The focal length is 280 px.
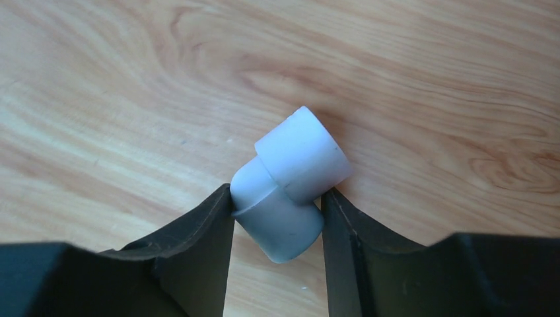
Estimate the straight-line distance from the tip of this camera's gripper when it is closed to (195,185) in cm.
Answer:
4.0

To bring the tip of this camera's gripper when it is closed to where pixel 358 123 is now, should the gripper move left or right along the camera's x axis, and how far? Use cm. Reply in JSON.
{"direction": "right", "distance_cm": 4.8}

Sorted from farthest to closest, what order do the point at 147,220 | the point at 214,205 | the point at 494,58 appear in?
the point at 147,220, the point at 494,58, the point at 214,205

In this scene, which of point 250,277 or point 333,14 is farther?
point 250,277

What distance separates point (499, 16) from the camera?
132 millimetres

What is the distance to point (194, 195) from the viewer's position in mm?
158

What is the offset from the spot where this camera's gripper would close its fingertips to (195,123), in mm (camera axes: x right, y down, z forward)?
(-38, -36, 2)

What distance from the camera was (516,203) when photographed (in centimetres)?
14.6

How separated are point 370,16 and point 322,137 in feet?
0.229

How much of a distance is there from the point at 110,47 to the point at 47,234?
4.67 inches

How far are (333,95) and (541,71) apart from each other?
0.099m

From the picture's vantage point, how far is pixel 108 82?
152 millimetres

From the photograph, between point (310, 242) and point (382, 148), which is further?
point (382, 148)

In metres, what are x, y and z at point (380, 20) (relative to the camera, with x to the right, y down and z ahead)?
(0.050, -0.066, 0.136)

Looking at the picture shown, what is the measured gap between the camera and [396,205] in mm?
151

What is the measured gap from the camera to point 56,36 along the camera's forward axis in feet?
0.491

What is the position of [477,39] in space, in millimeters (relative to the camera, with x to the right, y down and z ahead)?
(96, -56, 134)

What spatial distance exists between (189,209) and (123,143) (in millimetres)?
52

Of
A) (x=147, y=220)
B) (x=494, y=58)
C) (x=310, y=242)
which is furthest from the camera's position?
(x=147, y=220)

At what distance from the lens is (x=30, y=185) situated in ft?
0.542

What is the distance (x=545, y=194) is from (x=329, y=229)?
0.443ft

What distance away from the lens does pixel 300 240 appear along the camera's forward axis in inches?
4.91

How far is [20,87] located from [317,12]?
166mm

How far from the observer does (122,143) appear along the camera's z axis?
157 millimetres

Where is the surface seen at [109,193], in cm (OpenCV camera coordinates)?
(-9.7, 2.1, 16.2)

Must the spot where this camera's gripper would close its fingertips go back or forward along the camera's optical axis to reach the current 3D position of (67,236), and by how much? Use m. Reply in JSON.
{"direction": "forward", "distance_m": 0.020}

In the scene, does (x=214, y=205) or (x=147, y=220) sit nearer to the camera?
(x=214, y=205)
